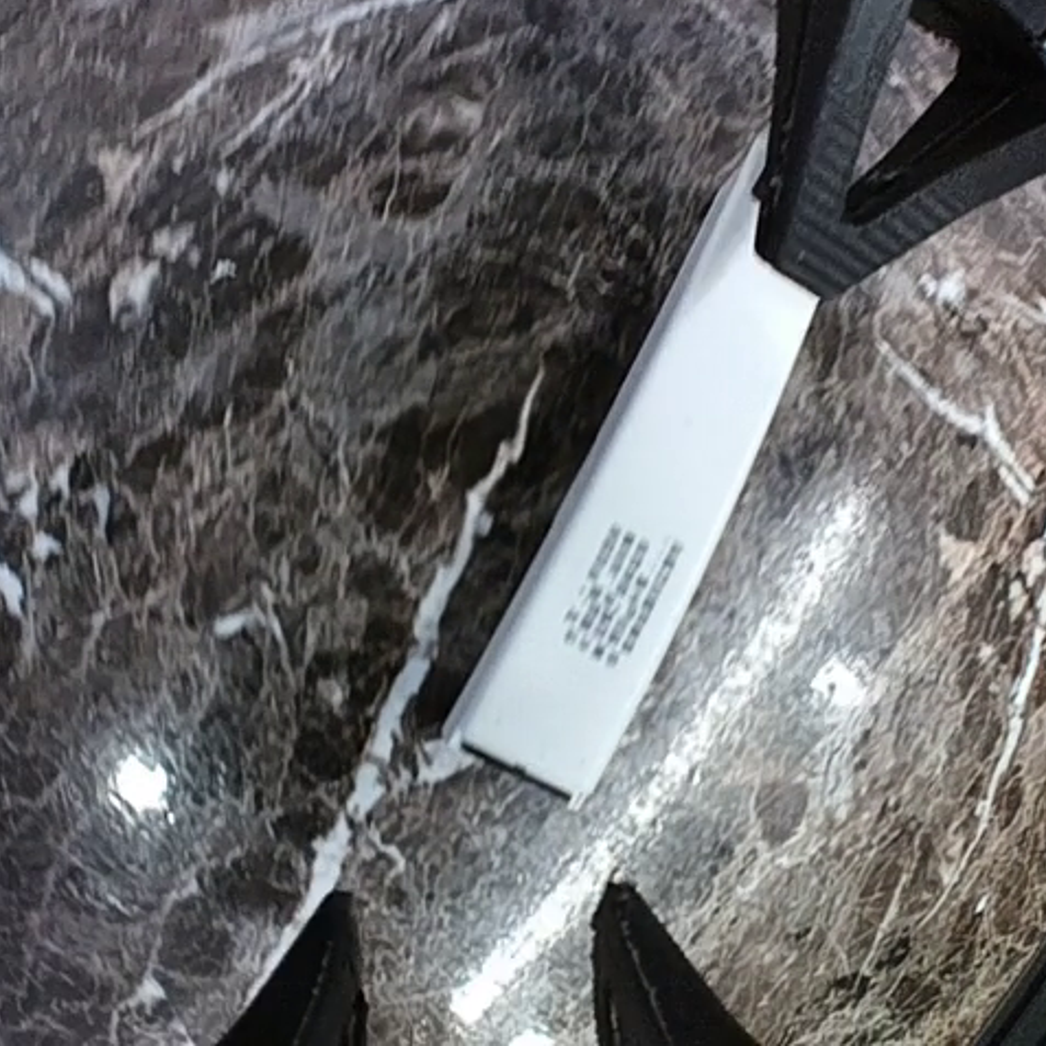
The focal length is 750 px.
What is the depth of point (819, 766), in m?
0.166
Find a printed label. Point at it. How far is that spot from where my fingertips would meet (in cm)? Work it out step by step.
Where the fingertips would meet: pixel (481, 921), depth ≈ 9.2 cm
Printed label: pixel (630, 569), depth ≈ 14.0 cm
Ahead = object depth - fingertip depth = 14.0 - 9.2 = 4.8 cm
Right of the fingertips ≈ 2.9 cm
Down from the fingertips ≈ -4.5 cm
Total distance = √(ahead² + right² + down²) = √(4.8² + 2.9² + (-4.5)²) = 7.2 cm
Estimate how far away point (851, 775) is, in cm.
16.7
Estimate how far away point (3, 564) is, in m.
0.152
